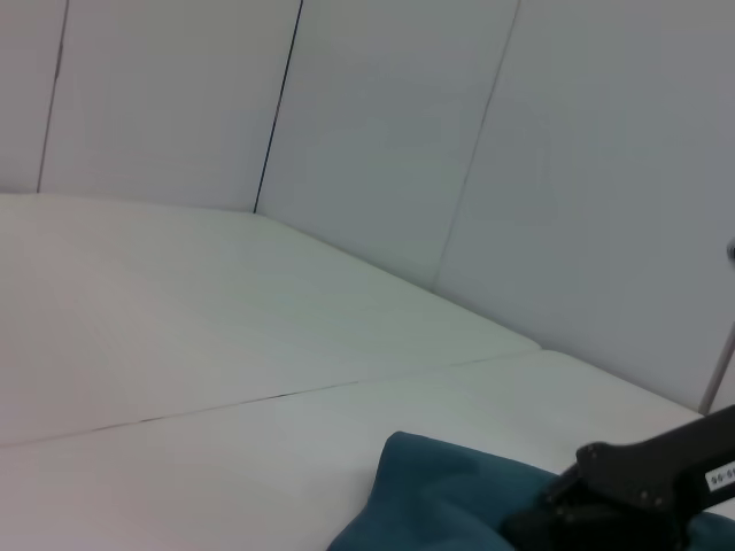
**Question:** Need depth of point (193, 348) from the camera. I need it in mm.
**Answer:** Point (193, 348) lies at roughly 573 millimetres from the camera.

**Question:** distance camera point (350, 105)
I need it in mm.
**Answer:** Point (350, 105) has a depth from the camera of 1088 millimetres.

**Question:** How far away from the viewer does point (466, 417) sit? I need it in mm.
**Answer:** The photo places point (466, 417) at a depth of 593 millimetres.

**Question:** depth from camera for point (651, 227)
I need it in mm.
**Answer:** Point (651, 227) has a depth from the camera of 821 millimetres.

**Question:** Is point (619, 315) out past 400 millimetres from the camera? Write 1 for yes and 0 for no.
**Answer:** 1

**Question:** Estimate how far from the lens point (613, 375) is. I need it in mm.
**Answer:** Point (613, 375) appears at a camera distance of 849 millimetres.

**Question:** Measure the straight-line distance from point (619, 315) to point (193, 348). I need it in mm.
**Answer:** A string stretched from point (619, 315) to point (193, 348) would measure 526 millimetres.

